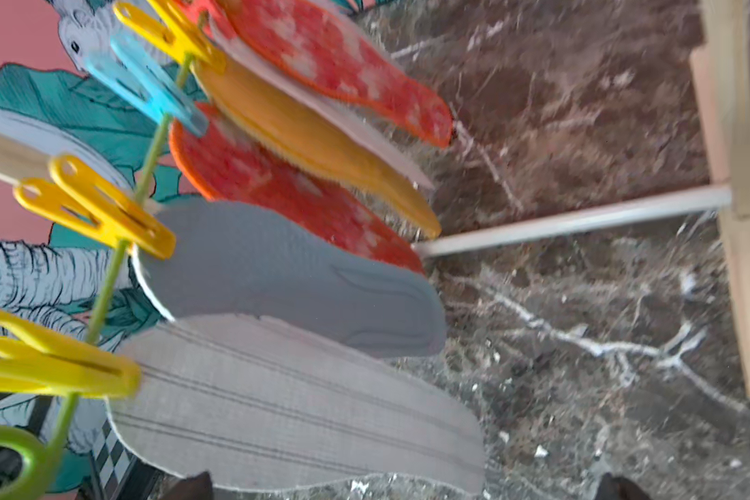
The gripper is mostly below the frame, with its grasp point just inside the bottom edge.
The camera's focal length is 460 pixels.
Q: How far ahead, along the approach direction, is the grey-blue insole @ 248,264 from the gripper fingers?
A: ~5.8 in
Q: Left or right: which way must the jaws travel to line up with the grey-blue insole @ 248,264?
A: left
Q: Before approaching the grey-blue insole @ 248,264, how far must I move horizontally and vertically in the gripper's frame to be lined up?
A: 3.2 in left / 1.2 in down
